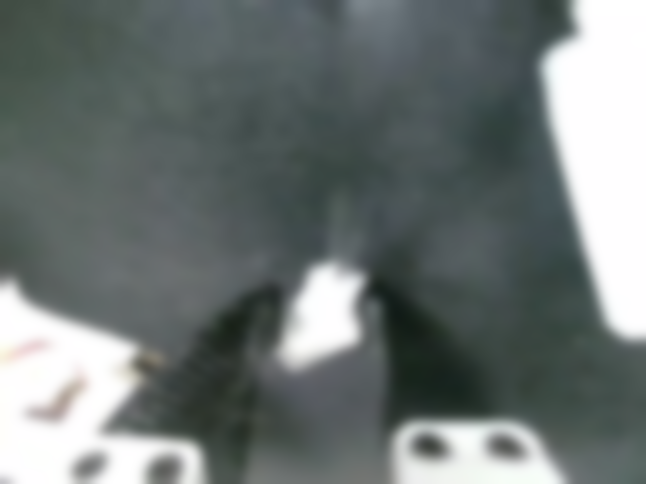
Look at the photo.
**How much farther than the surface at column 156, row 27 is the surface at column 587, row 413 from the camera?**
4.3 cm

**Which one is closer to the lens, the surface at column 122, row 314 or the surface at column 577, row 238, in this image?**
The surface at column 577, row 238

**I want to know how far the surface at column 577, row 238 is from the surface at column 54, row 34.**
14.0 cm

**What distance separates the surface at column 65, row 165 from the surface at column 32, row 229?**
3.7 cm

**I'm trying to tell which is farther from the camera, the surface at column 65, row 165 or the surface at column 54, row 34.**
The surface at column 65, row 165

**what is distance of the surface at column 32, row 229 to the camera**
16.2 cm

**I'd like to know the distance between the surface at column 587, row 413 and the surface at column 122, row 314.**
16.9 cm

